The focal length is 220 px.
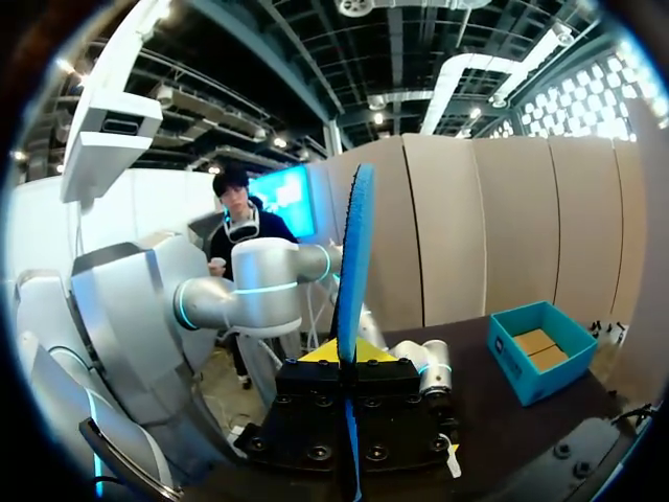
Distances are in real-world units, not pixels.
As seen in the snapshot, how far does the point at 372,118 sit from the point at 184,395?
6.302 metres

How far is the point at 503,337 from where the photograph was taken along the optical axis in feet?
1.881

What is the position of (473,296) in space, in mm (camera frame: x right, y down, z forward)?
(1159, 364, 1804)

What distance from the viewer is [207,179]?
2.906 meters

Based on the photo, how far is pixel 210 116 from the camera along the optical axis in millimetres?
3300

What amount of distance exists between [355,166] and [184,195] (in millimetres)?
2577

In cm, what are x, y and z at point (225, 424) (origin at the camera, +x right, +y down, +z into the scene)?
(-97.4, 131.4, 115.6)

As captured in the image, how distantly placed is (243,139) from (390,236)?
543.4 centimetres

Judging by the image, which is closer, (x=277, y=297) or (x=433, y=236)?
(x=277, y=297)

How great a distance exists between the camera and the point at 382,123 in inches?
229.01

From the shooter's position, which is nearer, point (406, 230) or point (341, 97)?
point (406, 230)

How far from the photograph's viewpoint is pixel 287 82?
314.5cm

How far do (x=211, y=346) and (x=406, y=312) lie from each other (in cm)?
158.4

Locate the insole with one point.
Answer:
(354, 251)

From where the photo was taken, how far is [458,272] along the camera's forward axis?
1.712 meters

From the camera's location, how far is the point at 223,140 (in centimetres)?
456.9

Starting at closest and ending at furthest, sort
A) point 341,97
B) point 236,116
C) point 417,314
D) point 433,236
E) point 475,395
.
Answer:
1. point 475,395
2. point 433,236
3. point 417,314
4. point 236,116
5. point 341,97

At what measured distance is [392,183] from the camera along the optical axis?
5.166ft
